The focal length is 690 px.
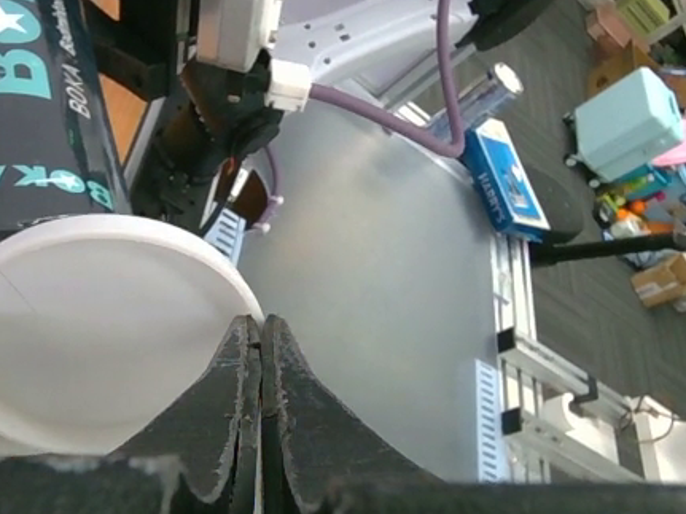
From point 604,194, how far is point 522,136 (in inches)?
26.96

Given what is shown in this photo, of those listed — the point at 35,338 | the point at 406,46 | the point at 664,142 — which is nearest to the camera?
the point at 35,338

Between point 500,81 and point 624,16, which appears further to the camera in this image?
point 624,16

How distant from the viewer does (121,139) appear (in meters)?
0.61

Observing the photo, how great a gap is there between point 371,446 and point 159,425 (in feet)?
0.09

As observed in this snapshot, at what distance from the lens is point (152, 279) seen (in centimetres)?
12.9

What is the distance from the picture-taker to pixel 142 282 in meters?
0.13

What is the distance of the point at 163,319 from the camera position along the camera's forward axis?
13.5cm

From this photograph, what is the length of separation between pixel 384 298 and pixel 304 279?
116 millimetres

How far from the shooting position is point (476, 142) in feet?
3.34

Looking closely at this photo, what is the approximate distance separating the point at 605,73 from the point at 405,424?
4.04 meters

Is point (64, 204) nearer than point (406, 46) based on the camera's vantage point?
Yes

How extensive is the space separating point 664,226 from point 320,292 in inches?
137.95

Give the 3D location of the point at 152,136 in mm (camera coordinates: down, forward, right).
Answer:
(-114, 630, -180)

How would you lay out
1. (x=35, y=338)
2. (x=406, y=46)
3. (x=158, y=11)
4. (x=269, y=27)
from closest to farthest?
(x=35, y=338) → (x=269, y=27) → (x=158, y=11) → (x=406, y=46)

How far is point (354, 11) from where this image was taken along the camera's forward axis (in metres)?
0.58

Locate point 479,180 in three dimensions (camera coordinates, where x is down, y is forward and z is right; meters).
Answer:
(-0.110, 1.017, 0.193)

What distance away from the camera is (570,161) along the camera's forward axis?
357.4cm

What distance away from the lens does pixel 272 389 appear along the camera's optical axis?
0.10 m

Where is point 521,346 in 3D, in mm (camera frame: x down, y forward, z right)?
(110, 880, 217)

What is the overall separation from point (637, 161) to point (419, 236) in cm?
301.1

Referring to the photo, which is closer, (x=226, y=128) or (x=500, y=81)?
(x=226, y=128)

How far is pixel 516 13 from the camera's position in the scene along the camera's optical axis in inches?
23.87
